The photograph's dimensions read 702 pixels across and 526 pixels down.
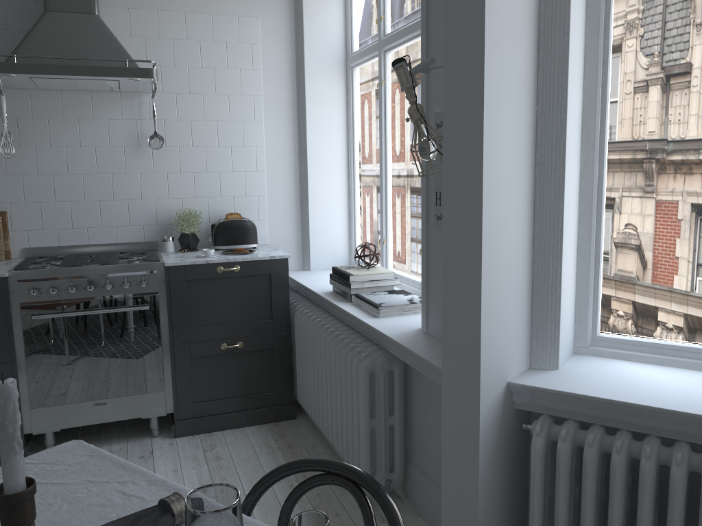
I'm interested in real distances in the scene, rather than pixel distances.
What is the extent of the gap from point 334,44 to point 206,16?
843 millimetres

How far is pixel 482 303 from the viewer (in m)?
1.78

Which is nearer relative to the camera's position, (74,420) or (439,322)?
(439,322)

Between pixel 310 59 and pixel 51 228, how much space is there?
1.97m

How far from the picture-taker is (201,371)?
3.56 meters

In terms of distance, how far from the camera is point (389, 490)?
2717mm

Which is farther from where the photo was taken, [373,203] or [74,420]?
[373,203]

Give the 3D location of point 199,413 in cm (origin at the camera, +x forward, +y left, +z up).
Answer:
(357, 89, -88)

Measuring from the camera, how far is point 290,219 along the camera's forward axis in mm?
4245

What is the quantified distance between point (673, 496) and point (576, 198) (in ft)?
3.21

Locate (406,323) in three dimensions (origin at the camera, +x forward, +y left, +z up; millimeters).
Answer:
(2729, -251, -272)

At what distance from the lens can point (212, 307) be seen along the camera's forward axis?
3532 millimetres

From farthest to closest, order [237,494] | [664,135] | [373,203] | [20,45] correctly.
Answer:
[373,203] > [20,45] > [664,135] > [237,494]

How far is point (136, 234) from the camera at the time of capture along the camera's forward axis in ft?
12.8

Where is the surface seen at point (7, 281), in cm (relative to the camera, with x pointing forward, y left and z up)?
(314, 178, -10)

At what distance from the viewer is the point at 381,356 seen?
2.67 m

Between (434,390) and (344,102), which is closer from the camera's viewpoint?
(434,390)

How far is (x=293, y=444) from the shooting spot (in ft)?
11.2

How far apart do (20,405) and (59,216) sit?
115 cm

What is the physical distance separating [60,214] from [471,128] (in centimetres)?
294

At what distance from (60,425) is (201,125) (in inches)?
78.4

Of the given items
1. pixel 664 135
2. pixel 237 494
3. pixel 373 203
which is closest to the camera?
pixel 237 494

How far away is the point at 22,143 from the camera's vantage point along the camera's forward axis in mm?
3620
